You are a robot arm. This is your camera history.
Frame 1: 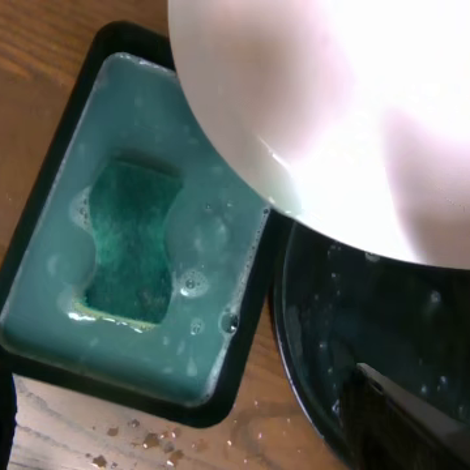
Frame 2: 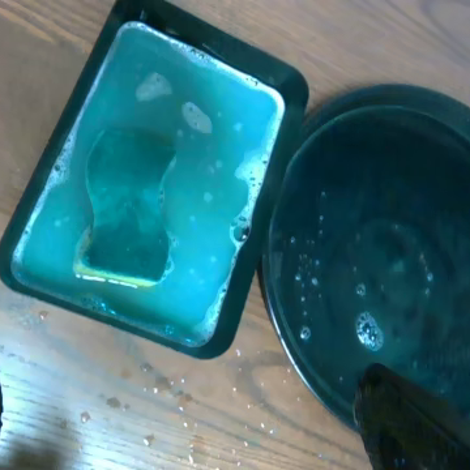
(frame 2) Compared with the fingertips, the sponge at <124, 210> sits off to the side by 47 mm left.
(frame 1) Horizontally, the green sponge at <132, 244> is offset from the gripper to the left.
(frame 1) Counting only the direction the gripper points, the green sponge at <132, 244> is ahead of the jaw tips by 225 mm.
